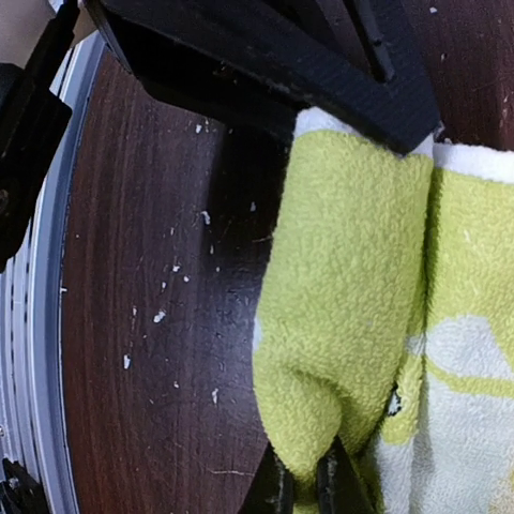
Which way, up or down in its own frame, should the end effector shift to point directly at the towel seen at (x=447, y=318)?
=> Up.
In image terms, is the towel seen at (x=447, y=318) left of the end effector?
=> No.
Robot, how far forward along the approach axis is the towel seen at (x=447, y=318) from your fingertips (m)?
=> Roughly 0.01 m.
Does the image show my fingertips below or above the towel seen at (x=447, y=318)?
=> Below.
